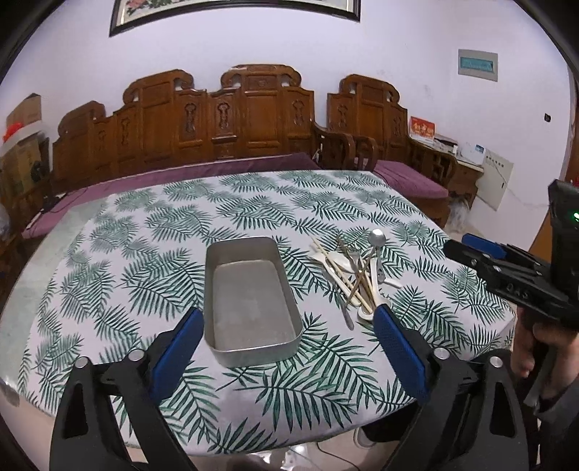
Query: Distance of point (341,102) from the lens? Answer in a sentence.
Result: From where the picture was taken, point (341,102) is about 1306 mm away.
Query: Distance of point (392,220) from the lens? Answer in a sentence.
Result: From where the picture was taken, point (392,220) is about 581 mm away.
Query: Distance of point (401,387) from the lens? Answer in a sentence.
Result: From where the picture was taken, point (401,387) is about 233 mm away.
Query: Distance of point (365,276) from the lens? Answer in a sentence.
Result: From where the picture was taken, point (365,276) is about 387 mm away.
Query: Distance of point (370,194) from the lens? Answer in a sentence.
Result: From where the picture was taken, point (370,194) is about 706 mm away.
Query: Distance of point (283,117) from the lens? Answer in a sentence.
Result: From where the picture was taken, point (283,117) is about 1286 mm away.
